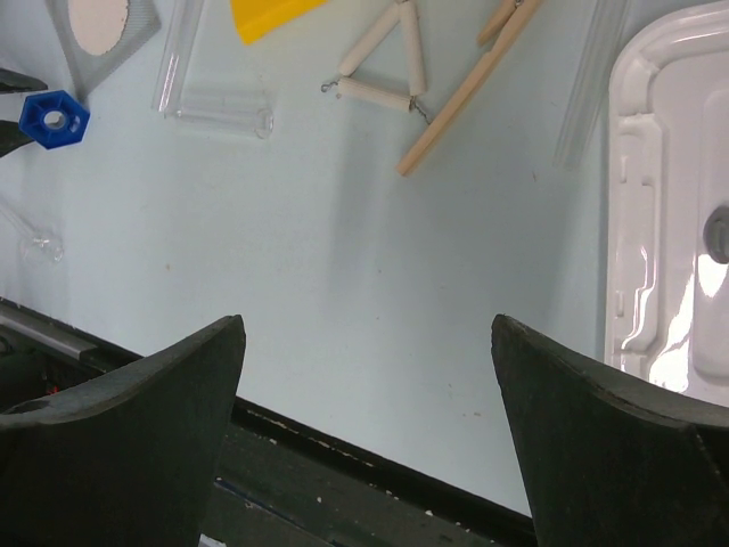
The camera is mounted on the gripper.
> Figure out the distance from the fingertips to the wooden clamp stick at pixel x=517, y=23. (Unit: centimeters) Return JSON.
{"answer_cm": 20.3}
